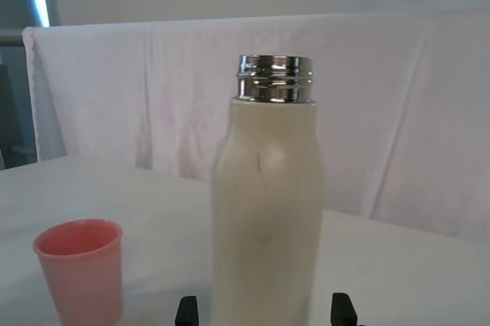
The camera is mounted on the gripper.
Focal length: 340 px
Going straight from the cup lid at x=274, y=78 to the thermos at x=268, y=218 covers three inches.
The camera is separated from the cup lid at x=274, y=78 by six inches.
